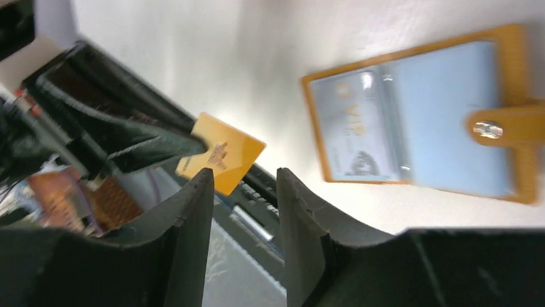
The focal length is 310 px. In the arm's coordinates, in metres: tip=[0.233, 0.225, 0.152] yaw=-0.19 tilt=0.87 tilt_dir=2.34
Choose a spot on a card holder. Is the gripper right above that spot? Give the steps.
Card holder: at (409, 107)
Spot straight below the gripper: (369, 106)
Error right in the picture ≈ 0.028 m
Error up in the picture ≈ 0.005 m
Picture right, in the arm's axes = (cos(yaw), sin(yaw)) = (cos(-0.19), sin(-0.19)) = (0.982, -0.189)
Picture up, in the arm's axes = (-sin(yaw), cos(yaw)) = (0.189, 0.982)
Move = error right · picture right + error up · picture up = 0.028 · (0.982, -0.189) + 0.005 · (0.189, 0.982) = (0.028, 0.000) m
New position = tip + move = (0.233, 0.225) + (0.028, 0.000) = (0.261, 0.225) m
Length of the move = √(0.028² + 0.000²) = 0.028 m
Lined up (within 0.02 m)? 0.028 ≥ 0.02, so no
